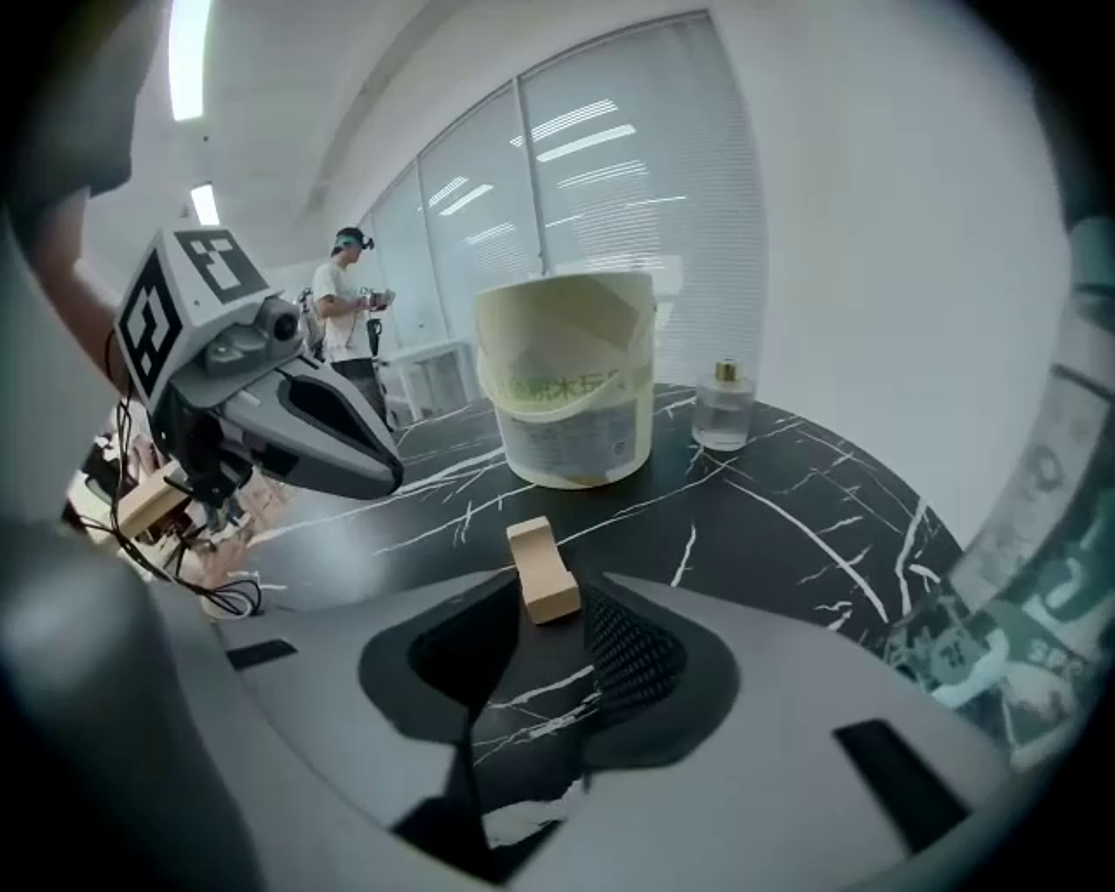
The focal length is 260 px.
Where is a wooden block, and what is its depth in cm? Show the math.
Location: (546, 572)
Edge pixels: (526, 522), (559, 620)
Size in pixels = √((559 - 526)² + (620 - 522)²) = 103 px
Physical size ≈ 6.6 cm
Distance from the camera = focal length × physical size / size in pixels = 260 × 6.6 / 103 = 16.7 cm
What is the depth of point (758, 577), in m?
0.14
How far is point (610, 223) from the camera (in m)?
1.03
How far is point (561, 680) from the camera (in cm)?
11.3
